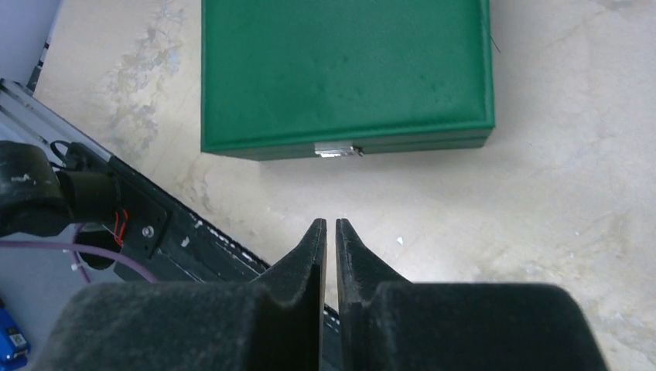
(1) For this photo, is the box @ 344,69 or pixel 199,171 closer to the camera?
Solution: the box @ 344,69
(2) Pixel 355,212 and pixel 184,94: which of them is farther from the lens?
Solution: pixel 184,94
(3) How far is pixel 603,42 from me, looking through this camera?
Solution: approx. 10.4 in
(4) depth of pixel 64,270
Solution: approx. 18.4 in
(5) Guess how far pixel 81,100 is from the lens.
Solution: approx. 18.5 in
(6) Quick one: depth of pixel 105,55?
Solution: approx. 17.8 in
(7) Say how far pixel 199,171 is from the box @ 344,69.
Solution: approx. 9.4 in
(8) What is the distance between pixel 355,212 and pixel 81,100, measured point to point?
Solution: approx. 16.9 in
